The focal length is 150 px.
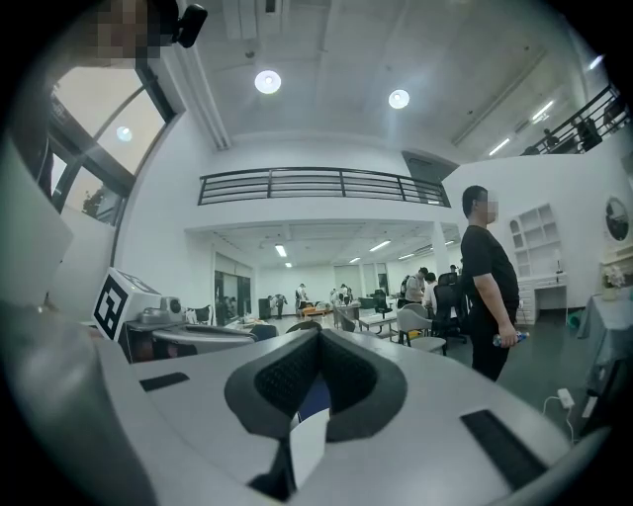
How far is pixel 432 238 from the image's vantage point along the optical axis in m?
3.313

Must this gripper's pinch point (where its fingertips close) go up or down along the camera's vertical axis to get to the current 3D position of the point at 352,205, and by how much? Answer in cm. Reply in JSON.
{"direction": "up", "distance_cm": 114.7}

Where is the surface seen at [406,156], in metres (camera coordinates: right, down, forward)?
(3.692, -4.266, 5.112)

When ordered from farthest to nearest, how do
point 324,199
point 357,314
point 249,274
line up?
1. point 249,274
2. point 357,314
3. point 324,199

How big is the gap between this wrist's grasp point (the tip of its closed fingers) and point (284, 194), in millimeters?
3434

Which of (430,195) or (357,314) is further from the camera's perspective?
(357,314)

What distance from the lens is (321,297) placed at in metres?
6.793

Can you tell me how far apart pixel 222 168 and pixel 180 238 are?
2.138 m

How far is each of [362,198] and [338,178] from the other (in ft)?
2.726

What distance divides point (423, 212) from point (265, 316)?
23.655 feet

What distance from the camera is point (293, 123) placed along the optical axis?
3.245 meters

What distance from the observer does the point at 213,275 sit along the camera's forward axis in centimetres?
362.1

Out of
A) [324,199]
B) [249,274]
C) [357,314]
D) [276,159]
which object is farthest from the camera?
[249,274]

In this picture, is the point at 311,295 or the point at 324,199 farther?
the point at 311,295

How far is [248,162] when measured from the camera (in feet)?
10.917

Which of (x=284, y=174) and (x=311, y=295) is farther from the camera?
(x=311, y=295)

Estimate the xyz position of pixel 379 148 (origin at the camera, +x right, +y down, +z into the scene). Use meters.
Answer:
(1.938, -3.474, 3.983)

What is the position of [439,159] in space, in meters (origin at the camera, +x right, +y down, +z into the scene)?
(4.496, -3.643, 4.083)

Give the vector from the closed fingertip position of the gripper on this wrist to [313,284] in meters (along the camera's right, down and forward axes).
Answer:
(-0.243, 1.183, 6.764)

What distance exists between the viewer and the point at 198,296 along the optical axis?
2933mm

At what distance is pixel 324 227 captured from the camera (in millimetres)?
3855

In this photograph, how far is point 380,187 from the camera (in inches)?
137.07

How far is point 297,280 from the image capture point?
682.8 centimetres

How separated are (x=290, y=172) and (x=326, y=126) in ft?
6.245

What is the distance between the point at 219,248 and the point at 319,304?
15.645ft

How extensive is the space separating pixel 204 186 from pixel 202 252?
1.640m

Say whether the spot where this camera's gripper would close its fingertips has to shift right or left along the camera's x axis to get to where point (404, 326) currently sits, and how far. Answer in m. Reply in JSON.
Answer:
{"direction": "right", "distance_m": 1.050}
